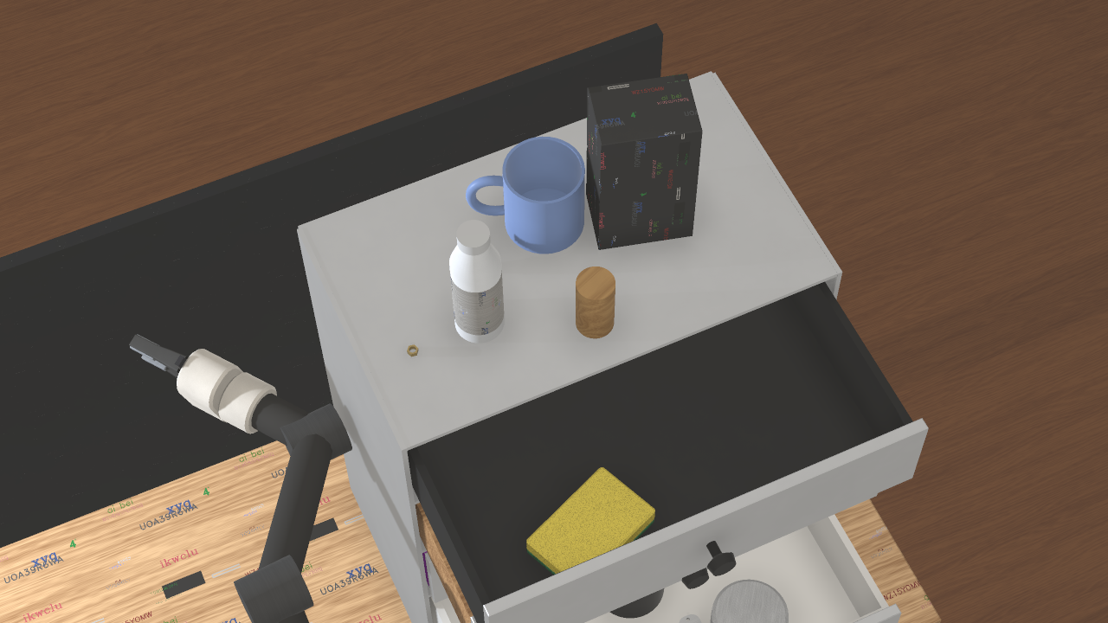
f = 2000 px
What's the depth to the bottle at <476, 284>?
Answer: 6.0 ft
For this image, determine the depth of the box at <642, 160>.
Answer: 6.0 ft
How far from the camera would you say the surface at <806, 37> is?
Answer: 13.2 ft
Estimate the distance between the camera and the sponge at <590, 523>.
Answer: 6.2 ft
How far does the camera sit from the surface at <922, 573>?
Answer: 11.2 ft
